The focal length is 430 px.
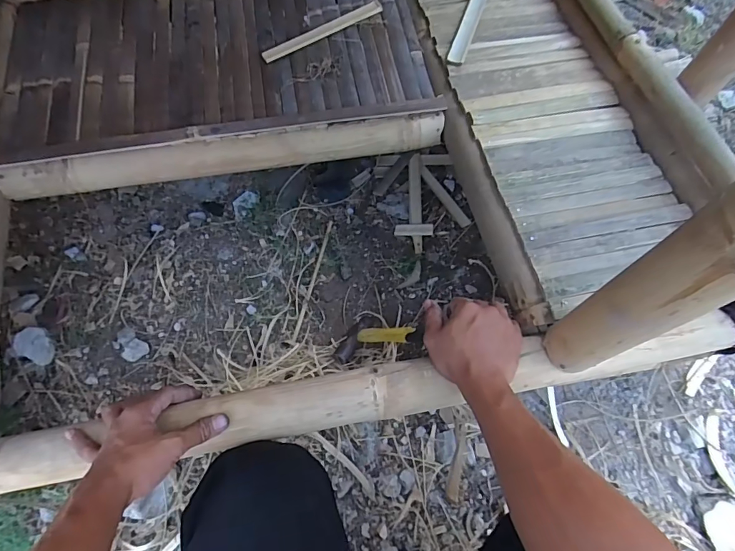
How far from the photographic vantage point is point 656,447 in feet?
2.211

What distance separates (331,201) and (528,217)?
1.425 ft

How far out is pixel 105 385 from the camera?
0.735 metres

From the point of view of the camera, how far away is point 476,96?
0.685 meters

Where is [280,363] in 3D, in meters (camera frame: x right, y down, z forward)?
(-0.145, 0.147, 0.714)

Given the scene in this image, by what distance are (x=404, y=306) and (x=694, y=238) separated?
0.542 m

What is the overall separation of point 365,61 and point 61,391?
0.775 metres

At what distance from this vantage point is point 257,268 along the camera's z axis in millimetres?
836

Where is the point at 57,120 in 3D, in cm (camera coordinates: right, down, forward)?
(-48.7, -24.4, 67.2)

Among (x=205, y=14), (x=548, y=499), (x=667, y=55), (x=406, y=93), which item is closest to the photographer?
(x=548, y=499)

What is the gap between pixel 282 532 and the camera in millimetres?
398

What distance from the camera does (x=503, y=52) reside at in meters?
0.741

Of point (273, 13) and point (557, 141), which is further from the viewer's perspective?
point (273, 13)

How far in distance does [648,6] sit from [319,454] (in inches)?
56.69

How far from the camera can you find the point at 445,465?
66.5 cm

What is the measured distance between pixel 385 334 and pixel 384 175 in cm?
39.6

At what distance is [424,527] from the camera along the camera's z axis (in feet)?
2.076

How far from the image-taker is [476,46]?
29.06 inches

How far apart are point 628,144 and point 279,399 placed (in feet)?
2.039

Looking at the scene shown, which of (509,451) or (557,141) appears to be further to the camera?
(557,141)

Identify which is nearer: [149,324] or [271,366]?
[271,366]

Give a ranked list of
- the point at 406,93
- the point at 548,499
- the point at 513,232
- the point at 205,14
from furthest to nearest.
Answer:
the point at 205,14, the point at 406,93, the point at 513,232, the point at 548,499

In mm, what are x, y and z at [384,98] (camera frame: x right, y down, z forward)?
(28, -290, 705)
